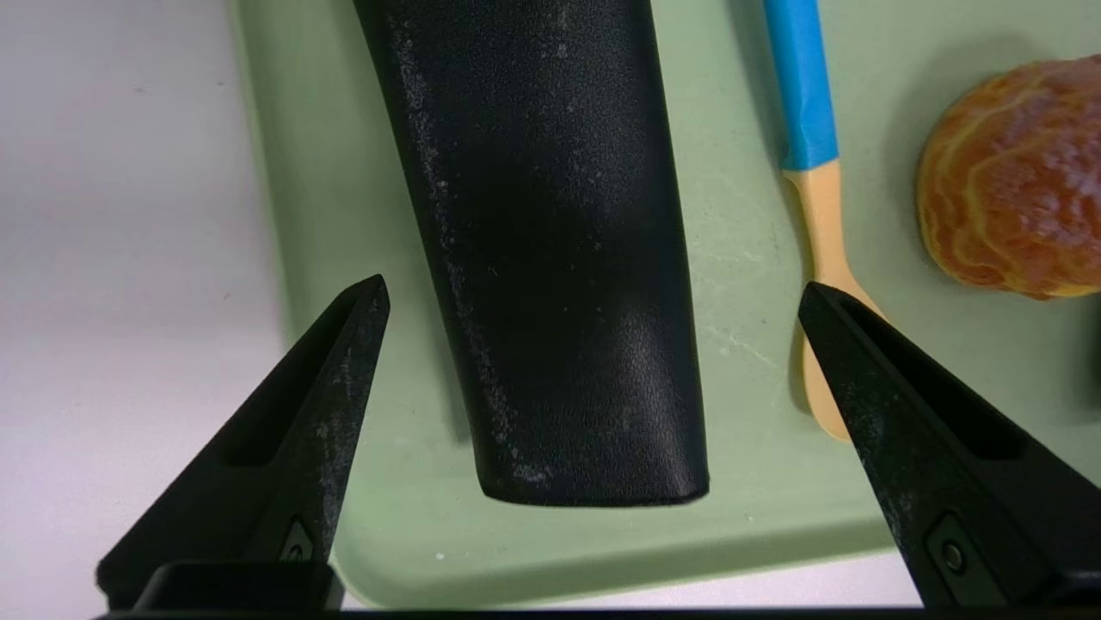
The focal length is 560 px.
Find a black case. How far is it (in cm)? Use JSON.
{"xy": [521, 80], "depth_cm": 13.1}
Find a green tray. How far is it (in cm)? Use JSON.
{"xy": [441, 548], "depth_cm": 20.3}
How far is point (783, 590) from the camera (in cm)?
23.4
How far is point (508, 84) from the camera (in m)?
0.131
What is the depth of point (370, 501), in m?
0.194
